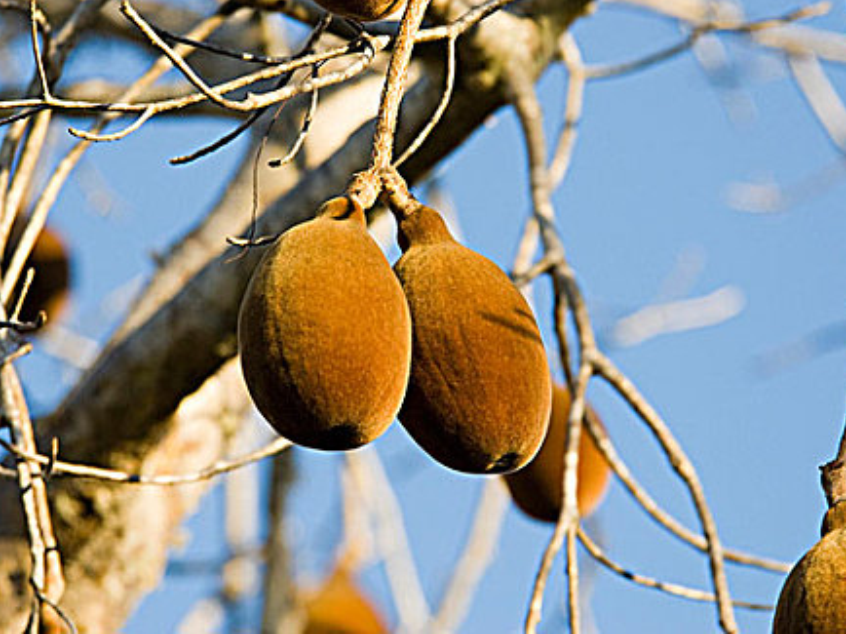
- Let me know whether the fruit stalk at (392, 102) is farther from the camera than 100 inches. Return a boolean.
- False
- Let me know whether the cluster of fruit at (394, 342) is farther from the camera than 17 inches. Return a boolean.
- True
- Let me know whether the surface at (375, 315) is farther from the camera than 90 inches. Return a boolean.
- False
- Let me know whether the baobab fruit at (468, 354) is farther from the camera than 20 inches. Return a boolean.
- True
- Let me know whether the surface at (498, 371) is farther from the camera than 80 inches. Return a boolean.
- False
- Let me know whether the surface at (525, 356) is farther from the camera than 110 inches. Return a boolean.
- False
